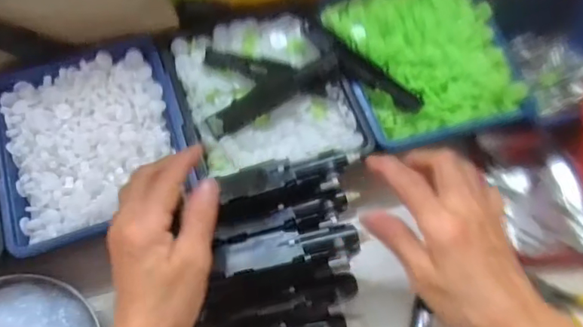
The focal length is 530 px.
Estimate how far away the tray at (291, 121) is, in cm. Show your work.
Edge pixels: (245, 18), (290, 160)
Actual span ≈ 12.7 cm
Span in pixels = √((290 − 245)² + (160 − 18)²) = 149 px
Depth = focal length × actual span ÷ span in pixels = 530 × 12.7 ÷ 149 = 45.2 cm
